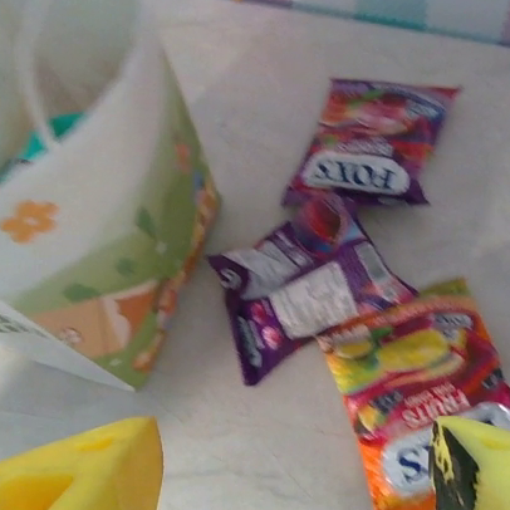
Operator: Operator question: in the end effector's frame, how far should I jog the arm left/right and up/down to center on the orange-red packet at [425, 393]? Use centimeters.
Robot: Right: 9.7 centimetres and down: 17.1 centimetres.
